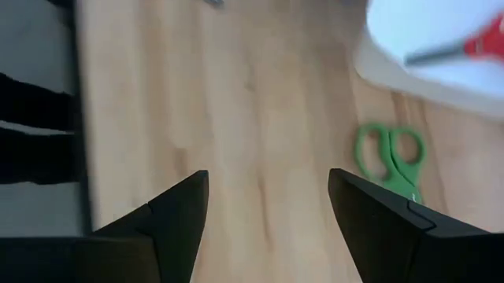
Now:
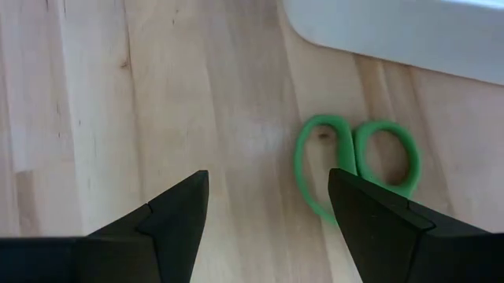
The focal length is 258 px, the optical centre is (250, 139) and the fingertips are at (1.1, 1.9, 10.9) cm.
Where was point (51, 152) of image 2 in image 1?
[199, 138]
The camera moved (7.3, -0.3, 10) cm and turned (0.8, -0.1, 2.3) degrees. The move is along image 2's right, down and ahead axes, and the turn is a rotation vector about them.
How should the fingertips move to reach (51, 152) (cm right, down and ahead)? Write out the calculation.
In image 1: (199, 138)
Lens distortion: small
Without the rotation = (199, 138) rotated by (-0.8, 0.1, -2.3) degrees = (200, 144)
Shift in x = 200 - 51 = 149 px
Pixels from centre = 200 - 250 = -50 px
Depth = (focal length × move right - pixels from centre × move ahead) / shift = (258 × 7.3 - (-50) × 10) / 149 = (1883.4 - (-500)) / 149 = 2383.4 / 149 = 16.0 cm
Right of the camera ≈ -12.5 cm
Down from the camera ≈ 0.8 cm
From the fingertips = (right, down, depth) - fingertips = (-12.5, 0.8, 16.0) - (1.1, 1.9, 10.9) = (-13.6, -1.1, 5.1) cm
Would the fingertips close on that exact spot? no
